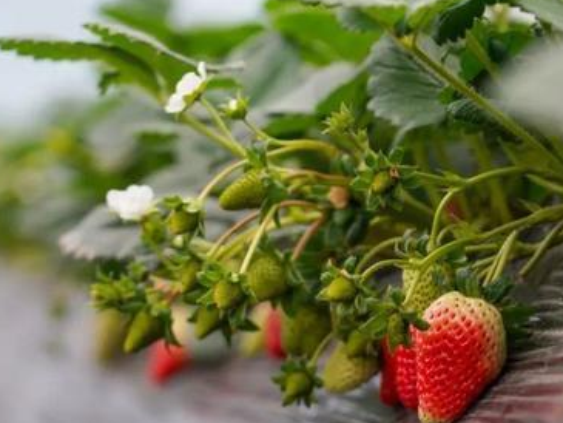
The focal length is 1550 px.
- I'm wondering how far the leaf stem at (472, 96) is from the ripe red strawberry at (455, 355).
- 83 millimeters
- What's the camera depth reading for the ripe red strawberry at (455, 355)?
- 470 millimeters
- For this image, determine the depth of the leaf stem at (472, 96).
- 490 millimeters
